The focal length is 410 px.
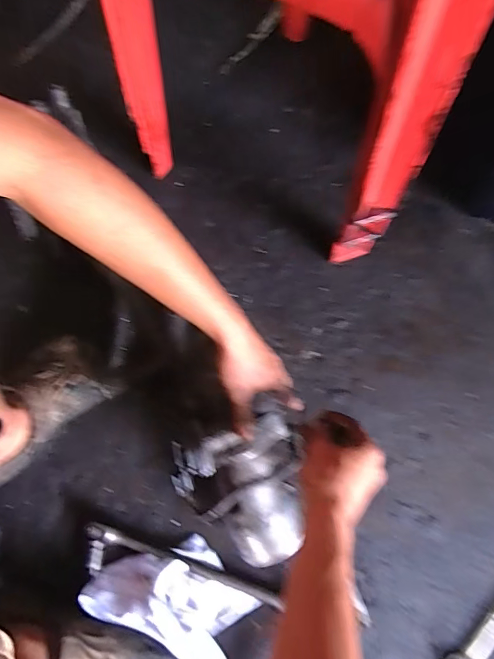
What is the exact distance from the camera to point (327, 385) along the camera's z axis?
0.63 meters

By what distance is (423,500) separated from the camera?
0.58m

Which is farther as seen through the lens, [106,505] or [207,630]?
[106,505]

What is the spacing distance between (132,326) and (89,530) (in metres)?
0.27

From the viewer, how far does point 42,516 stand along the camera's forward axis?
0.57m

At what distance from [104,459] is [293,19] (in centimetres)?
84.3

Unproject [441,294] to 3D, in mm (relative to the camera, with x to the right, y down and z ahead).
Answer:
(318, -57, 677)

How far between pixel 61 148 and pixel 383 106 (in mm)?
283

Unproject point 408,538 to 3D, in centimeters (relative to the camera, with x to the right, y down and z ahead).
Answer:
(21.9, 28.2, 56.1)

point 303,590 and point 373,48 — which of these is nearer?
point 303,590

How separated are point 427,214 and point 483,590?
1.836 feet

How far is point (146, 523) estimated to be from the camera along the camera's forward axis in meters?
0.57

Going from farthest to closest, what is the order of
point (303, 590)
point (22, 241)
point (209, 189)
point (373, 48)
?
point (209, 189) > point (22, 241) > point (373, 48) > point (303, 590)

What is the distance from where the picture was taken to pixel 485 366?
641 millimetres

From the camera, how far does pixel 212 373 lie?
50.8cm

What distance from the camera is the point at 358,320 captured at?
662mm

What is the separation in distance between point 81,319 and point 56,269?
89mm

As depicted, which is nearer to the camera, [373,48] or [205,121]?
[373,48]

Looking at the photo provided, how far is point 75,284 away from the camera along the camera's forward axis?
68.2cm

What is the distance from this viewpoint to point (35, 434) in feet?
1.78

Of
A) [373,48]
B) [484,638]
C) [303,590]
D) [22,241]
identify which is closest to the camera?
[303,590]

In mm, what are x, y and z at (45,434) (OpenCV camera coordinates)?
(-266, 138, 548)

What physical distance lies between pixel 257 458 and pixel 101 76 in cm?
88.4
